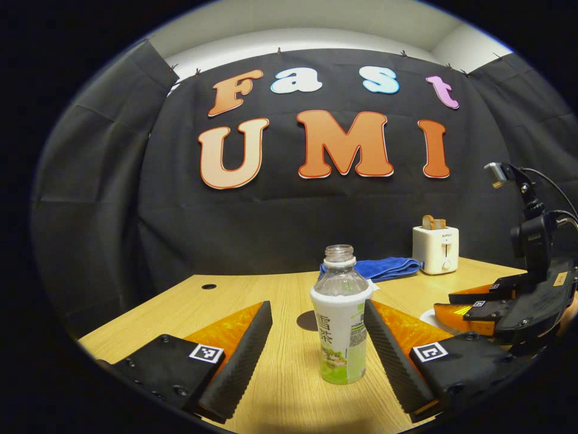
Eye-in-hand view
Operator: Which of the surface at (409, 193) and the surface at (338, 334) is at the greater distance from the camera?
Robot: the surface at (409, 193)
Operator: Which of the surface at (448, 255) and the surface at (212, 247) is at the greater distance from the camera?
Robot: the surface at (212, 247)
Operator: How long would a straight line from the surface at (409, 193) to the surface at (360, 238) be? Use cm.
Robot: approximately 28.3 centimetres
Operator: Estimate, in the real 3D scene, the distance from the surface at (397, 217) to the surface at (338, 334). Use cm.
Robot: approximately 63.7 centimetres
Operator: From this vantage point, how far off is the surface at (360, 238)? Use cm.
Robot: approximately 67.8 centimetres
